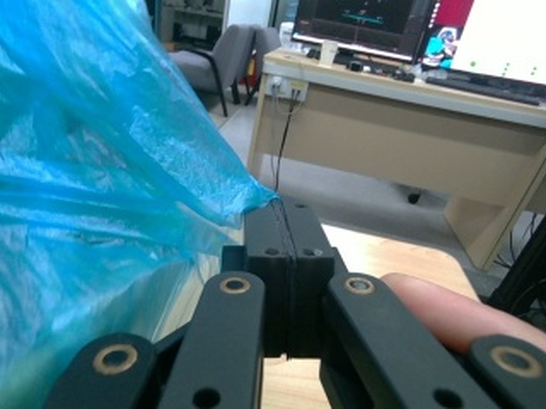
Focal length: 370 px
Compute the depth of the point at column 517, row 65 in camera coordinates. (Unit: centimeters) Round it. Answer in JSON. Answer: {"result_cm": 172}
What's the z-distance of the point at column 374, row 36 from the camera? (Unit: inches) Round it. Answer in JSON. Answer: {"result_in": 72}
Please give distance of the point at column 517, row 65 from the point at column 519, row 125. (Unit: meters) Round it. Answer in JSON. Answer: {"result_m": 0.38}
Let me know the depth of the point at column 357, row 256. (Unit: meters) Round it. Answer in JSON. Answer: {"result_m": 0.48}
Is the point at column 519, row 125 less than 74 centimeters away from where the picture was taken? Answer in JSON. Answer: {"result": false}
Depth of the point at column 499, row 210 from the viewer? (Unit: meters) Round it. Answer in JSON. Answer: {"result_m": 1.76}
